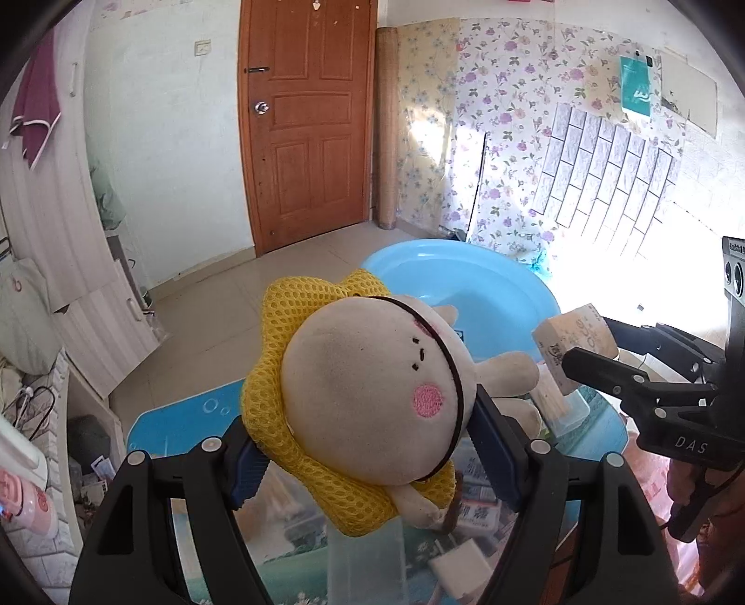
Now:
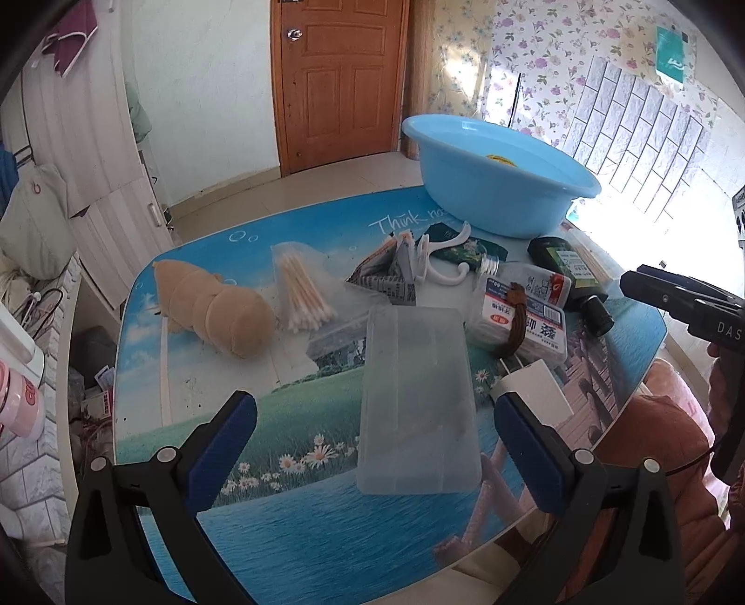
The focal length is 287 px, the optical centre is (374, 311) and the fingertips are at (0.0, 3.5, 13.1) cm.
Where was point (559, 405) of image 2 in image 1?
[482, 573]
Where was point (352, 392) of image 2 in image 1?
[321, 565]
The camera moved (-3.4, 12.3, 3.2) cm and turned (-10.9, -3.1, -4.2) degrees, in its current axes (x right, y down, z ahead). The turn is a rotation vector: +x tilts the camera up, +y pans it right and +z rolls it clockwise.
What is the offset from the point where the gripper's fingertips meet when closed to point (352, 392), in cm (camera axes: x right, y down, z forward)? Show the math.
In image 1: (321, 565)
Lens distortion: too large to triangulate
Depth ~ 17.3 cm
Right of the camera = (x - centre x) * depth / focal length = (352 - 374) * 17.3 / 287 = -1.3 cm
Down from the camera = (y - centre y) * depth / focal length = (392 - 311) * 17.3 / 287 = 4.9 cm
From the fingertips = (right, down, depth) - fingertips = (-1.3, 4.9, 17.3) - (0.0, 3.5, 13.1) = (-1.3, 1.4, 4.2) cm
Between the fingers? no
